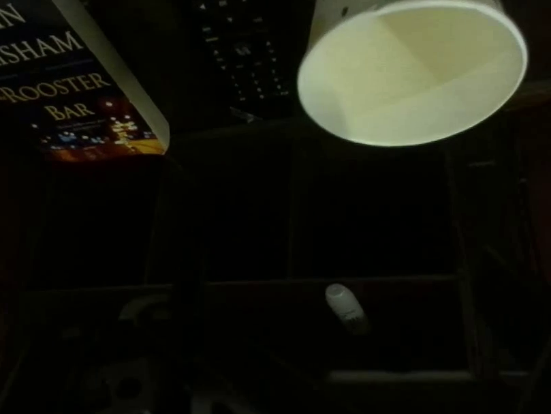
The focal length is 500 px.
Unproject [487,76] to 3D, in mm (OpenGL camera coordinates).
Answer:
(86, 53, -207)

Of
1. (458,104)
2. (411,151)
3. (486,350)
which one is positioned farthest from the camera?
(411,151)

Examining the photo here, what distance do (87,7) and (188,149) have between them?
154mm

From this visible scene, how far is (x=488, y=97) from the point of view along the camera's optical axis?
21.0cm

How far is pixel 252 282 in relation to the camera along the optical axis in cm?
37.9

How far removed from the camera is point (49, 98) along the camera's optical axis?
1.180 ft

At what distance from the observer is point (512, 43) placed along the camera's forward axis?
0.182 metres

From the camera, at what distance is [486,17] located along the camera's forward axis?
17.5 centimetres

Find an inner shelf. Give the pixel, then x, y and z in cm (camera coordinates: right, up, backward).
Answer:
(411, 278), at (9.2, -4.9, -34.6)

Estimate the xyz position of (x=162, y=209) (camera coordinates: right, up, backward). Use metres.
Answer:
(-0.100, -0.002, -0.435)

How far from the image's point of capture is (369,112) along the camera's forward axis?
0.245m

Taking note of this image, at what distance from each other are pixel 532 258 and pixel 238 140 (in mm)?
238

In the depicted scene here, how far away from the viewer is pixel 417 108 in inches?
9.38

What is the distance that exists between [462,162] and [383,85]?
0.150 meters

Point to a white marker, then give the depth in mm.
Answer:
(345, 305), 362 mm

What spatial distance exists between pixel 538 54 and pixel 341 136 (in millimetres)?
183

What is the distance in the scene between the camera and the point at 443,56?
0.228 m

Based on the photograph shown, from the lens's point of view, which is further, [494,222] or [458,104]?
[494,222]

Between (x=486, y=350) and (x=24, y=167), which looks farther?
(x=24, y=167)
